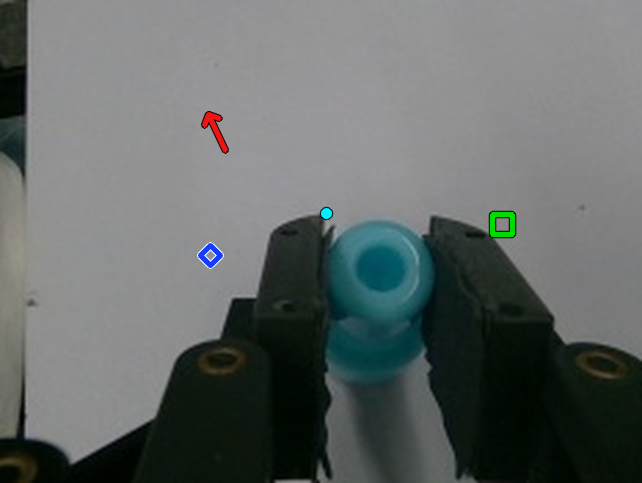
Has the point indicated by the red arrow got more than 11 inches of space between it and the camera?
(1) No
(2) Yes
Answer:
1
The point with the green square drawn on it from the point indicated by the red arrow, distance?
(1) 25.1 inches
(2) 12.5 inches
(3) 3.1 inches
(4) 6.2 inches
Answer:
3
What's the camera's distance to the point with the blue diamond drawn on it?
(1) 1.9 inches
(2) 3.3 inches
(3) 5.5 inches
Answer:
3
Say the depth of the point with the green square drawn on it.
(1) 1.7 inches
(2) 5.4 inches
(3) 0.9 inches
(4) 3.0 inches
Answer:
2
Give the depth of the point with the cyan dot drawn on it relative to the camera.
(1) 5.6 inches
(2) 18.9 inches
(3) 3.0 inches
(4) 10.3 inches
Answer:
1
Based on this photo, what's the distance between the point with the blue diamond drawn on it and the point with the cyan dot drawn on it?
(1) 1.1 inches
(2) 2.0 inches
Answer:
1
